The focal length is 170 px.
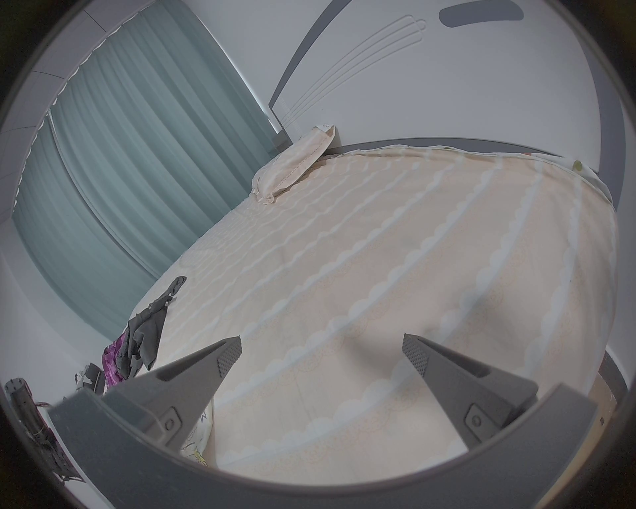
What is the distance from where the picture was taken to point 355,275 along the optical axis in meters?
0.21

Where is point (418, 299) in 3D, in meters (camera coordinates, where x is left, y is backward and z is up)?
(-0.098, -0.149, -0.043)

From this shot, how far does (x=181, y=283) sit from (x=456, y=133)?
3.143 ft

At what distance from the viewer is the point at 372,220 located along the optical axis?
0.873 ft

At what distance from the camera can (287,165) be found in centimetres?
62.9

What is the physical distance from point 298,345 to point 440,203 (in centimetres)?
27.0

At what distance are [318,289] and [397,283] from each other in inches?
3.86

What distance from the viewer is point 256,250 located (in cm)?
39.3

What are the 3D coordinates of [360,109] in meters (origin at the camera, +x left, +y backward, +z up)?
(-0.133, -0.420, 0.444)

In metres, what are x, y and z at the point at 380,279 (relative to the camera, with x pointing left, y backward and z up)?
(-0.071, -0.186, -0.028)

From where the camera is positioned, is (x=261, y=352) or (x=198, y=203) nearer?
(x=261, y=352)

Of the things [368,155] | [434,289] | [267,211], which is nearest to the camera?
[434,289]

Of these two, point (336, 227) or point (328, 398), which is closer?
point (328, 398)

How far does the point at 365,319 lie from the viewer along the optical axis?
0.531ft

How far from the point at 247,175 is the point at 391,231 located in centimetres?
151.0

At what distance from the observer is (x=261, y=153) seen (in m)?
1.35

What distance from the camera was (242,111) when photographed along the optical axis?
43.38 inches

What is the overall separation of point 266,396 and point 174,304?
53.5 centimetres

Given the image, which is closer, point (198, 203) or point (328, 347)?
point (328, 347)

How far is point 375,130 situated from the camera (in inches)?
17.35

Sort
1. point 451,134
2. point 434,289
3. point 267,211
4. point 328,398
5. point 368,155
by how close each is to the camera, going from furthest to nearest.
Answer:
point 267,211, point 368,155, point 451,134, point 434,289, point 328,398

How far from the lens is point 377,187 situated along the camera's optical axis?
0.33m

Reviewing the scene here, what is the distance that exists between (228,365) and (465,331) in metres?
0.17
